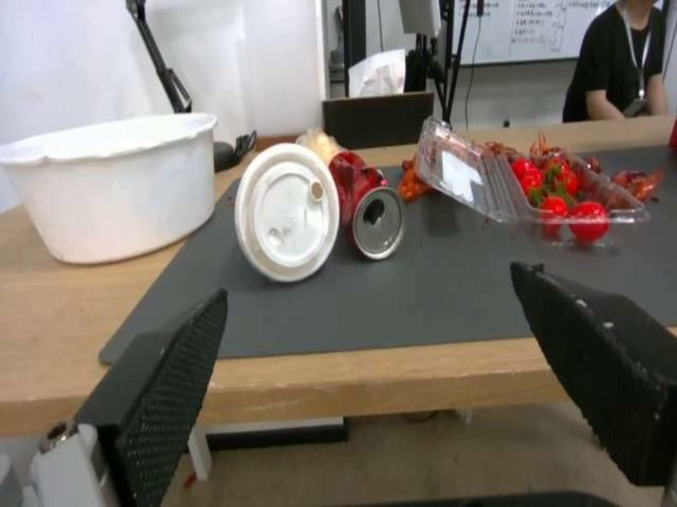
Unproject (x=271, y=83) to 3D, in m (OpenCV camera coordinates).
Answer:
(-0.140, -0.285, 0.737)

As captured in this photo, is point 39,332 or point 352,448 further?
point 352,448

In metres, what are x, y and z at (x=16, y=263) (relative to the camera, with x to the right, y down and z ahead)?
(-0.362, 0.003, 0.383)

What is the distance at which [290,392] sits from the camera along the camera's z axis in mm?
210

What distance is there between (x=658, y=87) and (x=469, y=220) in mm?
2088

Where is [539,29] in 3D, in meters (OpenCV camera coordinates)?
(1.407, -1.194, 2.338)

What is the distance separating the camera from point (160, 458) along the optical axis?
0.077m

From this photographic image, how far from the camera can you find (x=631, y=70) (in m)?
1.652

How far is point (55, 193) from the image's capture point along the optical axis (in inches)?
12.75

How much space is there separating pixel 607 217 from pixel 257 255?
31.3 cm

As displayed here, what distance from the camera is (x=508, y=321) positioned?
0.242m

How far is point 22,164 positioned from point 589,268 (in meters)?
0.512

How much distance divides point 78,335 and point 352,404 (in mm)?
224

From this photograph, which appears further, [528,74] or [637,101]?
[528,74]

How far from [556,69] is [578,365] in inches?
126.16

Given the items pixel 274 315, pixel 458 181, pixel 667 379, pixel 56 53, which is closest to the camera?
pixel 667 379

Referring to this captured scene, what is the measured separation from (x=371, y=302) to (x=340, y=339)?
45 mm

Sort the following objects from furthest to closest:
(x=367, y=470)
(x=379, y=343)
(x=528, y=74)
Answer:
(x=528, y=74) → (x=367, y=470) → (x=379, y=343)

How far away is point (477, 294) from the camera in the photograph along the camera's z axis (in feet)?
0.893

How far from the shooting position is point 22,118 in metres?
0.798

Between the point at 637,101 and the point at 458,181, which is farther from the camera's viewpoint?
the point at 637,101

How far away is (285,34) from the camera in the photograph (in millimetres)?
702

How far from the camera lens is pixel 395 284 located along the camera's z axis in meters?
0.292
